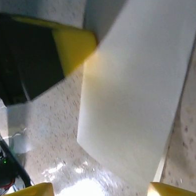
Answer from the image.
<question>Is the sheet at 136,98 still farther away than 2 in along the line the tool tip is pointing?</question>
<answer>yep</answer>
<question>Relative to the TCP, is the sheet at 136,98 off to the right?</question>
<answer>yep</answer>
